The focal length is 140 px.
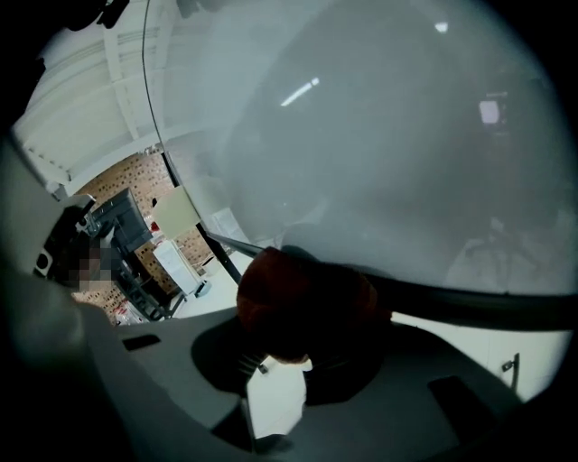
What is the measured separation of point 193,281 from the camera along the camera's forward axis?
5.683 ft

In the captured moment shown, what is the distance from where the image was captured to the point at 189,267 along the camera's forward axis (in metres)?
1.729

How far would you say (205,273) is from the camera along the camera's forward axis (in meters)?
2.181

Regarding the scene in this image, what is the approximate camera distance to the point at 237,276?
547mm

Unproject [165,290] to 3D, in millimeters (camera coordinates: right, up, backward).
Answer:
(-2093, -1064, -1787)

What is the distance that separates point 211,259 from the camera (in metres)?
2.052

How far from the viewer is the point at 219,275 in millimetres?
1952

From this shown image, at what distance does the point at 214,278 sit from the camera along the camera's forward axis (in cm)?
193.2

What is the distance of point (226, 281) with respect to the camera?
175.2 cm

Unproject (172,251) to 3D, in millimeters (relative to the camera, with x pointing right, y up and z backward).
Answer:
(-1650, -324, -1620)

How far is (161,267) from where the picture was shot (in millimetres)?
1755
